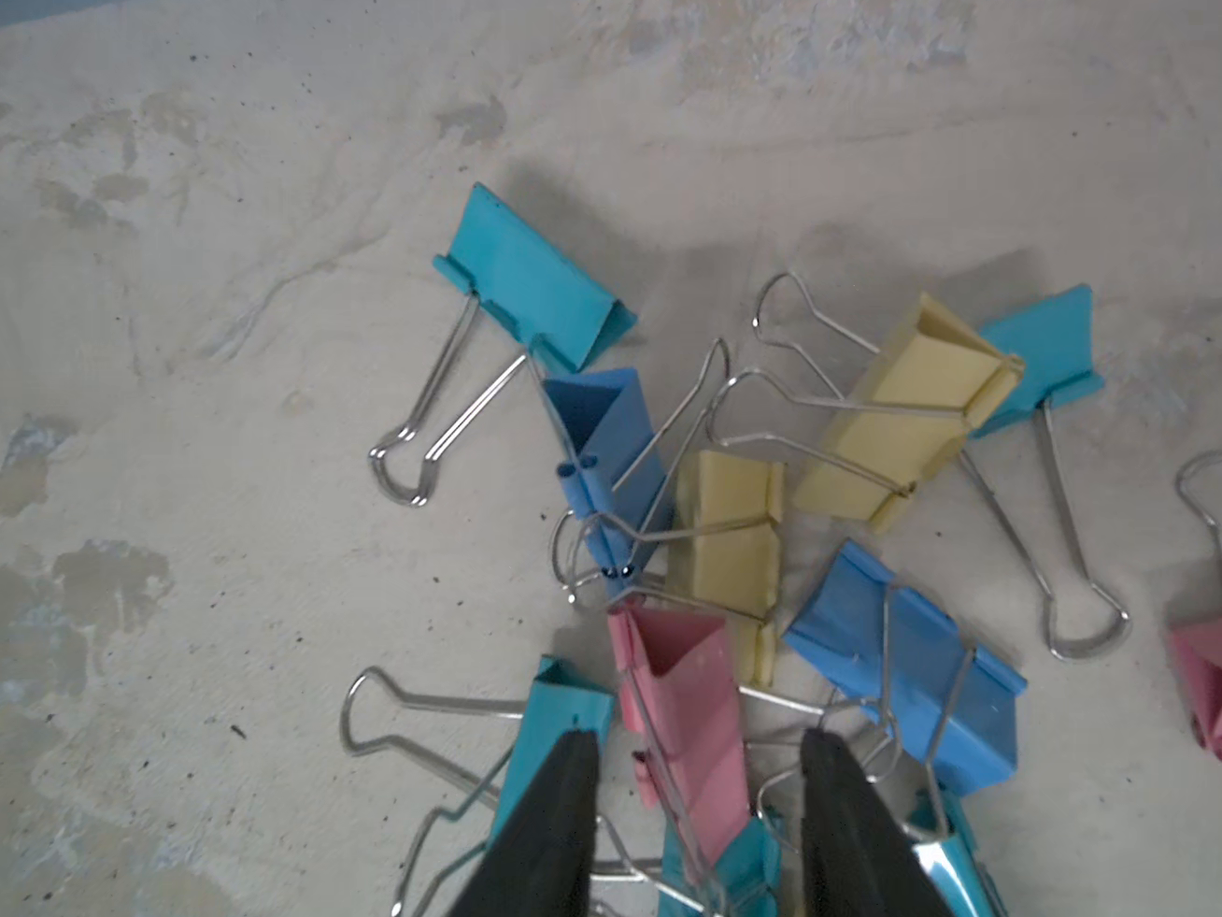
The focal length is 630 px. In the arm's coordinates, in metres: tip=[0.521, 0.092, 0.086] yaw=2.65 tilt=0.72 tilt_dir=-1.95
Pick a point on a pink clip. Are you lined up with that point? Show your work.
Pink clip: at (682, 705)
Spot straight below the gripper: (719, 727)
Offset right in the picture ≈ -0.006 m
Offset up in the picture ≈ 0.006 m
Picture right, in the arm's axes = (cos(yaw), sin(yaw)) = (cos(2.65), sin(2.65)) = (-0.882, 0.472)
Picture up, in the arm's axes = (-sin(yaw), cos(yaw)) = (-0.472, -0.882)
Move = offset right × picture right + offset up × picture up = -0.006 × (-0.882, 0.472) + 0.006 × (-0.472, -0.882) = (0.002, -0.008) m
Target = tip + move = (0.521, 0.092) + (0.002, -0.008) = (0.523, 0.084) m
Distance to move = √(0.002² + (-0.008)²) = 0.008 m
Lined up (within 0.02 m)? 0.008 < 0.02, so yes
